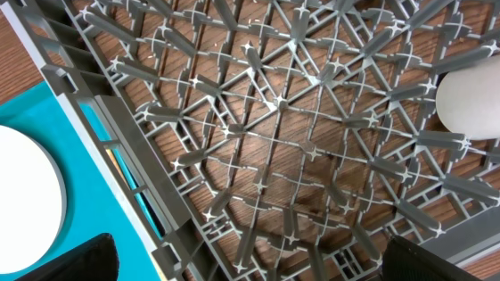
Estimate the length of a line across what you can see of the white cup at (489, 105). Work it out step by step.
Physical size ≈ 6.5 cm
Opposite edges: (483, 60), (494, 138)
Size in the image = √((494 - 483)² + (138 - 60)²) = 79 px
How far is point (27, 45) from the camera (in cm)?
25.3
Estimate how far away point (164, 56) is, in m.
0.34
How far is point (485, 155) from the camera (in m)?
0.30
